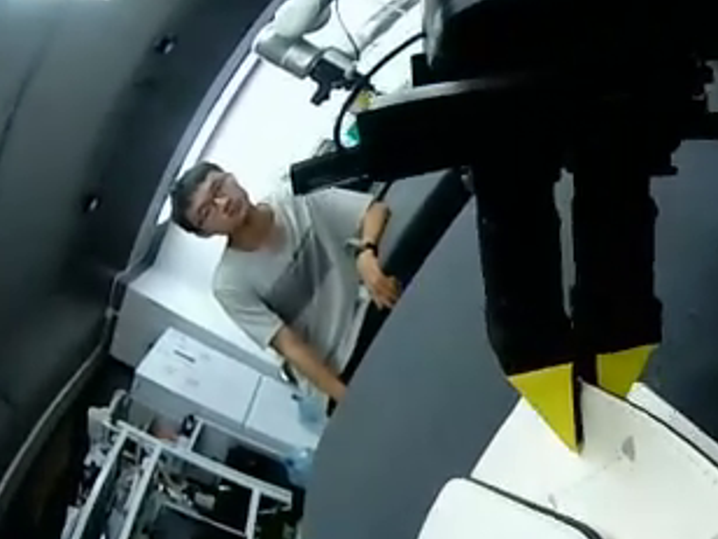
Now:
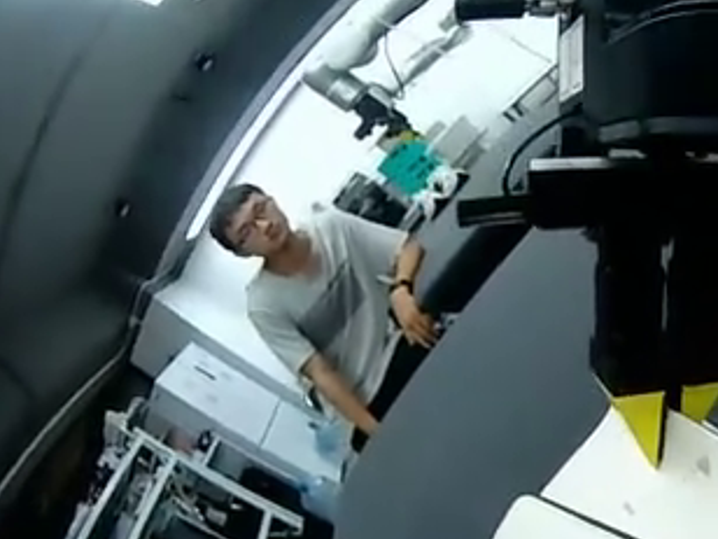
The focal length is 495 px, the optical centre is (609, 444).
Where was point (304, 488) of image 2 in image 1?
[290, 462]
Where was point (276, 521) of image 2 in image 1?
[264, 498]
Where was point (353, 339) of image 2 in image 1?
[322, 308]
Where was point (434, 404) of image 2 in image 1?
[388, 374]
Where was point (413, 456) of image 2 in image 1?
[369, 430]
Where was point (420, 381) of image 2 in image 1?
[376, 352]
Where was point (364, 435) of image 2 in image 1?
[334, 406]
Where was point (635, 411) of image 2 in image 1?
[539, 389]
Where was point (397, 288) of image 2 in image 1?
[363, 252]
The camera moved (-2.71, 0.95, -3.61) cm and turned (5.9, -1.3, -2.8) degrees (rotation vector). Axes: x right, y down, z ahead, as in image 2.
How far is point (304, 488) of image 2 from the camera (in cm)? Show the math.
Same point in image 1: (290, 462)
Lens distortion: too large to triangulate
Estimated depth ≈ 326.2 cm
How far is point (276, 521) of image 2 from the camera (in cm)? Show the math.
Same point in image 1: (264, 498)
Lens distortion: too large to triangulate
Estimated depth ≈ 317.7 cm
